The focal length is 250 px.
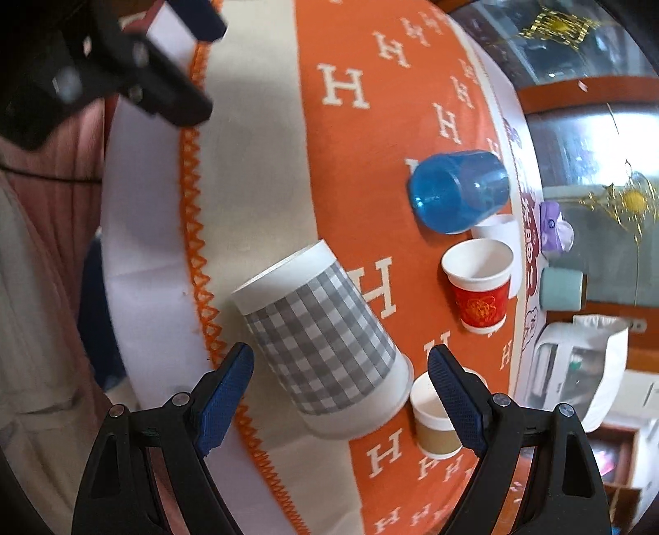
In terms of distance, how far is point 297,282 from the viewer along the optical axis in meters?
0.117

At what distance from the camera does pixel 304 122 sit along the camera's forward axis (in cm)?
16.3

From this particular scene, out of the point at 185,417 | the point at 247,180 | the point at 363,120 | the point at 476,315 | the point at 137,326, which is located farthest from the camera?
the point at 476,315

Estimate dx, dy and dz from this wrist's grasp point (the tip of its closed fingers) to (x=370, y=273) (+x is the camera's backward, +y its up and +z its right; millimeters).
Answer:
(-72, 44, 23)

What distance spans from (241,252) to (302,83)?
0.148 meters

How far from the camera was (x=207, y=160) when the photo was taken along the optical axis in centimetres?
13.1

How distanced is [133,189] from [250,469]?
219mm

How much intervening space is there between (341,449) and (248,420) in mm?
97

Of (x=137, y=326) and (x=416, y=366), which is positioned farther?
(x=416, y=366)

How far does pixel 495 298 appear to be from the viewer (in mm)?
208

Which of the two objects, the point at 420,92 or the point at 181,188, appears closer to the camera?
the point at 181,188

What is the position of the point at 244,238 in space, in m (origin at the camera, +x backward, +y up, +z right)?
(-0.149, 0.028, -0.060)

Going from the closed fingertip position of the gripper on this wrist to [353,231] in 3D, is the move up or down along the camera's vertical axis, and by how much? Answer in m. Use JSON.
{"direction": "up", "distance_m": 0.076}

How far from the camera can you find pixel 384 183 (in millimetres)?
205

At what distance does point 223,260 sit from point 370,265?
0.366 feet

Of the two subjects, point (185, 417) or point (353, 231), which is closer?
point (185, 417)

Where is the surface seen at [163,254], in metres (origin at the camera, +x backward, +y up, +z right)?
(-0.123, 0.017, -0.105)

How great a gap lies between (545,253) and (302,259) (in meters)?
0.687

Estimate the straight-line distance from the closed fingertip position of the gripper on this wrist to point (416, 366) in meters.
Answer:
0.143

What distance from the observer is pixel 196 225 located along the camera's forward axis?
0.433 ft

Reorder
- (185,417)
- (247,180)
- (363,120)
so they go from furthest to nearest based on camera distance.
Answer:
(363,120), (247,180), (185,417)

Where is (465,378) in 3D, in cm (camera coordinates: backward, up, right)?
(-8.6, -3.8, 5.0)

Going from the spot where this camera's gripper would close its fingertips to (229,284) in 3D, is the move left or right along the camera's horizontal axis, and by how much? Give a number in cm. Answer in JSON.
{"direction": "left", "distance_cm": 6.9}

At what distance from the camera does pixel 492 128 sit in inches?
13.34

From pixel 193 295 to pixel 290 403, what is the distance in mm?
104

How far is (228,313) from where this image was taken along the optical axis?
0.146 meters

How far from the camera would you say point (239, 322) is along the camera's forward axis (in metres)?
0.150
